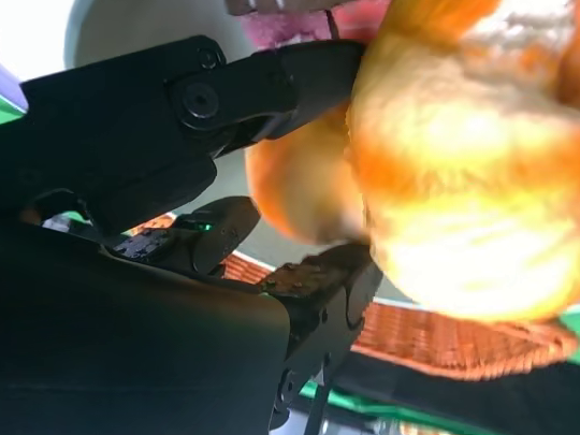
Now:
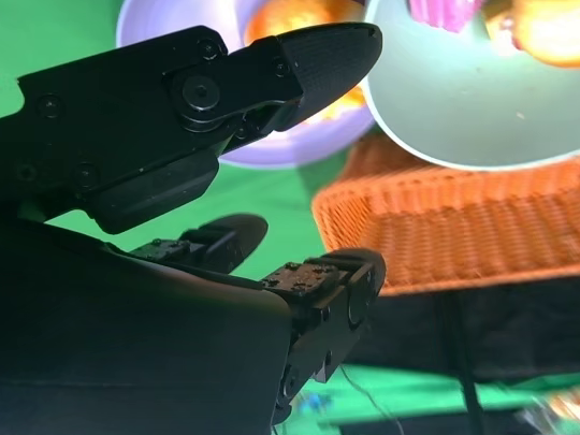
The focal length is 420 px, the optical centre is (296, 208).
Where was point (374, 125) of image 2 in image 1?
hidden
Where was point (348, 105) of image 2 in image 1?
hidden
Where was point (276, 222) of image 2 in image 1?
hidden
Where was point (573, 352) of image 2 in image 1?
[430, 397]
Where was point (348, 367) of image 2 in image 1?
hidden
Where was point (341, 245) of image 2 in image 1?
hidden
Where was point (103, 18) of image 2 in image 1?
out of view
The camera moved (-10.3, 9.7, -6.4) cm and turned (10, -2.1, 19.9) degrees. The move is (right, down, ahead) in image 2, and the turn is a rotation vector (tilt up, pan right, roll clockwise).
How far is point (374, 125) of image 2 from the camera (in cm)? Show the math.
In image 1: hidden, so can't triangulate
Depth ≈ 36.6 cm
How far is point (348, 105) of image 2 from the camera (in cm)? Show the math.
In image 1: hidden, so can't triangulate
Depth ≈ 34.7 cm
